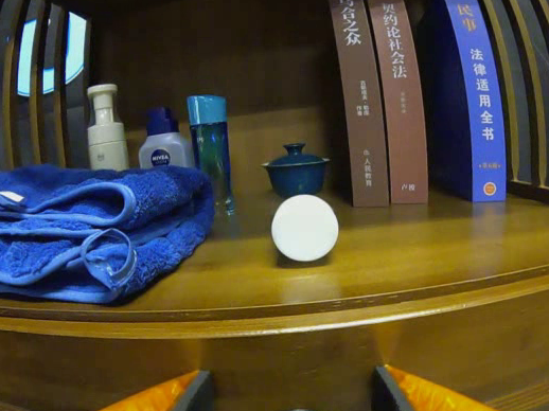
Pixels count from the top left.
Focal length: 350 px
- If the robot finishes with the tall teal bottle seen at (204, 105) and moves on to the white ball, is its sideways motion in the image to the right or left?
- Right
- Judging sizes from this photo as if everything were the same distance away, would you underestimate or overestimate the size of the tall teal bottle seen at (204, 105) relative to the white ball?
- Underestimate
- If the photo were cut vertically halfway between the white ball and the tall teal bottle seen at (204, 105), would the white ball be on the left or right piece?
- Right
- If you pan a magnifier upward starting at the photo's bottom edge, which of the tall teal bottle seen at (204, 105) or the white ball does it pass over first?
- The white ball
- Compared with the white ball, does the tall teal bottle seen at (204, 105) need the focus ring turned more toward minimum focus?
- No
